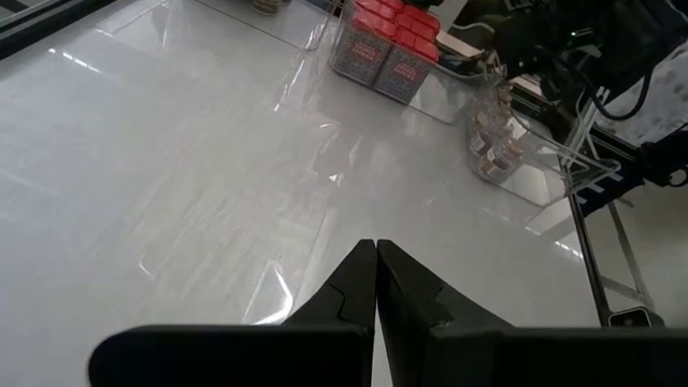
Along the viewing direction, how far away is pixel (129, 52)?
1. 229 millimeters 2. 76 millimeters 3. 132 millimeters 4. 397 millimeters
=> 4
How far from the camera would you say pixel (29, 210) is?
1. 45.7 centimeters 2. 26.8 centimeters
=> 2
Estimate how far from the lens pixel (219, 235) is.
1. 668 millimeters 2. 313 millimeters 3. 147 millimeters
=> 2
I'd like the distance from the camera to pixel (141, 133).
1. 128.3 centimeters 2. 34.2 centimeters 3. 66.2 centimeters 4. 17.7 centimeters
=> 2
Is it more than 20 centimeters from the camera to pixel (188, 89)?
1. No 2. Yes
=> 2
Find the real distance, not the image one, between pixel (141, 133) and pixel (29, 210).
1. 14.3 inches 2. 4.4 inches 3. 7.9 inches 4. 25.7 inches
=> 2
